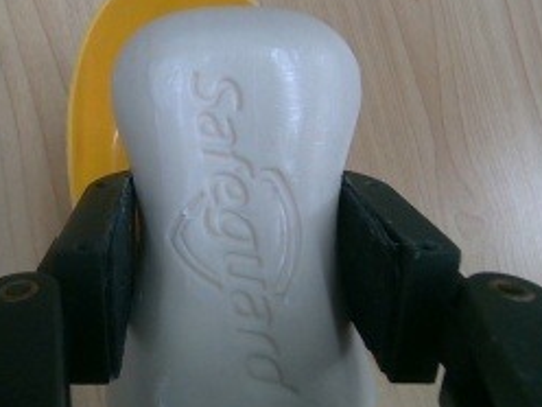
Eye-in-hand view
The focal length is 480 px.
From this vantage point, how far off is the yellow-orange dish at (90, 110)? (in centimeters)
It's 12.4 centimeters away.

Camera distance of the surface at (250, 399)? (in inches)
Around 3.2 inches.

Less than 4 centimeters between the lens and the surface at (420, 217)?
no

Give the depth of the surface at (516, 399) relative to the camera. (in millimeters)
Looks like 57 millimeters.

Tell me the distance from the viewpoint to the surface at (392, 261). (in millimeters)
Its depth is about 76 millimeters.

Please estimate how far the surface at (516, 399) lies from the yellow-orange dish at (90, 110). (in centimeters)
I get 11.1 centimeters.

